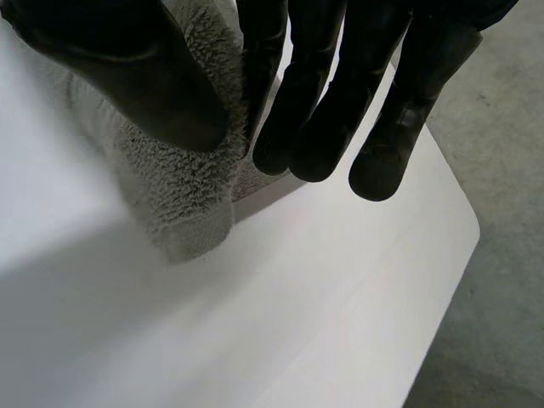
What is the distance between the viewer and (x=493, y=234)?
0.69 meters

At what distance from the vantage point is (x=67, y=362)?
0.19 metres

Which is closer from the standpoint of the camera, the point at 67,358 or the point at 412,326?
the point at 67,358

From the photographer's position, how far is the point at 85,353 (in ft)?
0.64

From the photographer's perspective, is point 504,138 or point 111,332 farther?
point 504,138

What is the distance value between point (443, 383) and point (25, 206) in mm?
1046

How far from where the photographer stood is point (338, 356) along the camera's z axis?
12.60 inches

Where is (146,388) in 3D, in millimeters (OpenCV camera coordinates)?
(-78, 119, 211)

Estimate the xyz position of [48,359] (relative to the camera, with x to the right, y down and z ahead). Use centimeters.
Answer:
(-12.3, 8.8, 18.5)

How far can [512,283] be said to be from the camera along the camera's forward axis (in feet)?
2.28

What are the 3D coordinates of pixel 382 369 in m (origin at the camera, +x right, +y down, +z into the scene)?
(0.121, 0.179, 0.354)

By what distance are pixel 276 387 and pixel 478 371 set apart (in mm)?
786

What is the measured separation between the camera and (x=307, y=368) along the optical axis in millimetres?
294

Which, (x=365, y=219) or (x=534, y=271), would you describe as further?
(x=534, y=271)

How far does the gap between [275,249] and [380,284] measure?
6.29 inches

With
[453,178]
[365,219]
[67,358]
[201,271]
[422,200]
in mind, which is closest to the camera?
[67,358]

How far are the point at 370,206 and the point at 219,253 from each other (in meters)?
0.23

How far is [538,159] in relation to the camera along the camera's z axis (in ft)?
1.96

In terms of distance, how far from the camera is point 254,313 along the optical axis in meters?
0.28

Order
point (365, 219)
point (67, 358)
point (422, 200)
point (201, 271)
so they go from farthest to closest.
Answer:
point (422, 200), point (365, 219), point (201, 271), point (67, 358)

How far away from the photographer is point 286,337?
0.949 ft

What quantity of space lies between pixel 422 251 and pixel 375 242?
119mm

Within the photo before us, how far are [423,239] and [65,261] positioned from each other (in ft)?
1.52
